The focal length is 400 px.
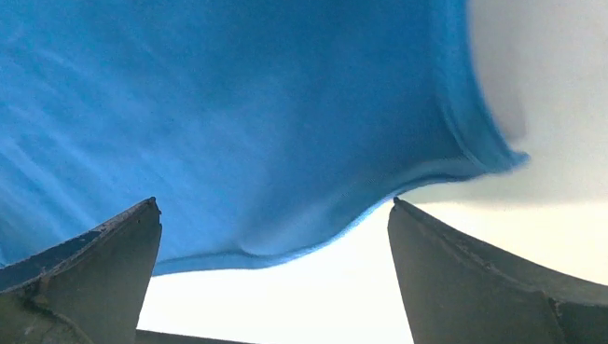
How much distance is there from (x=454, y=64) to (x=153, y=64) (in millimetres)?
114

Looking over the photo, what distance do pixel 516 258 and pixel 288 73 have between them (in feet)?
0.292

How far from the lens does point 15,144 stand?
0.239 metres

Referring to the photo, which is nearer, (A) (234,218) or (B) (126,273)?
(B) (126,273)

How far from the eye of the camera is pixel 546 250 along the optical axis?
0.149 meters

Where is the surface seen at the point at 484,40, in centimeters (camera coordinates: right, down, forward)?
(5.0, -3.6, 11.3)

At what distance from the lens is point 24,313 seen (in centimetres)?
6.7

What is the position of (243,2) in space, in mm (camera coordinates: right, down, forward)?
(-20, -56, 130)

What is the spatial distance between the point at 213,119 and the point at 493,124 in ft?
0.343

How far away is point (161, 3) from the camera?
141 millimetres

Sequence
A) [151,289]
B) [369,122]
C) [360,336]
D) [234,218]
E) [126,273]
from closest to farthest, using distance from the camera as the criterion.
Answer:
[126,273] → [369,122] → [234,218] → [360,336] → [151,289]

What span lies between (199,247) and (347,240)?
0.095 metres

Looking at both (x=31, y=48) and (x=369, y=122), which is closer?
(x=369, y=122)

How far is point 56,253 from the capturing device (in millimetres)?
93

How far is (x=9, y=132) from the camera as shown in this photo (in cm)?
23.2

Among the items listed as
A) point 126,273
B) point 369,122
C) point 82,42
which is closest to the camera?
point 126,273

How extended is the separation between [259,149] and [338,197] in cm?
3.8

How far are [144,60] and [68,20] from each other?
0.038 meters

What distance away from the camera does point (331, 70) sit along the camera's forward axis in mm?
134

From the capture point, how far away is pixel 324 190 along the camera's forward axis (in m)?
0.168

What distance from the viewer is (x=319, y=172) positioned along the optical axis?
6.45 inches

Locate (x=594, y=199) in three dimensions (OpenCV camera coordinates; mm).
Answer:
(90, 9, 131)
